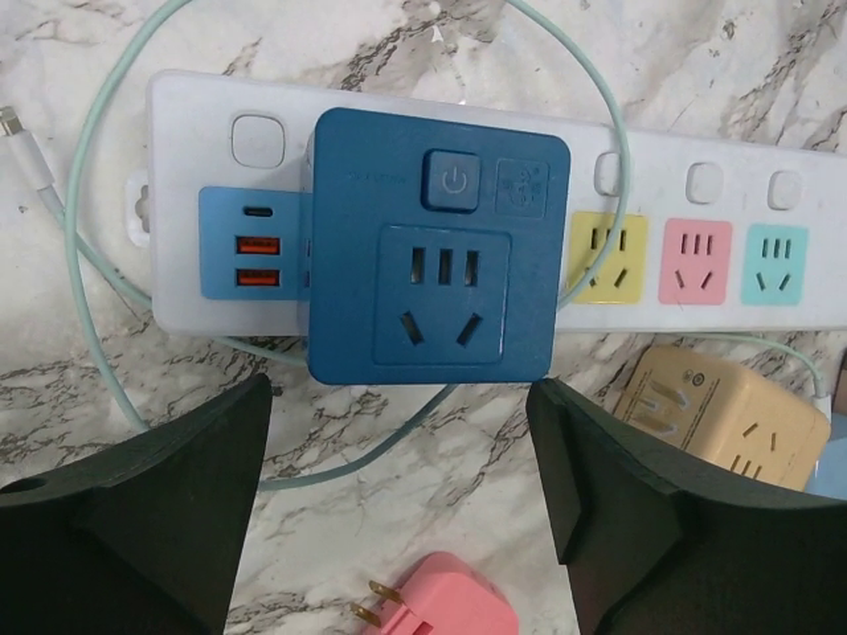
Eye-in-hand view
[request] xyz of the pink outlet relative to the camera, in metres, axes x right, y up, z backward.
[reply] [0.109, 0.032, -0.207]
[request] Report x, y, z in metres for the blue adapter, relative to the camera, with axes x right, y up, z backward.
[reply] [0.002, 0.020, -0.113]
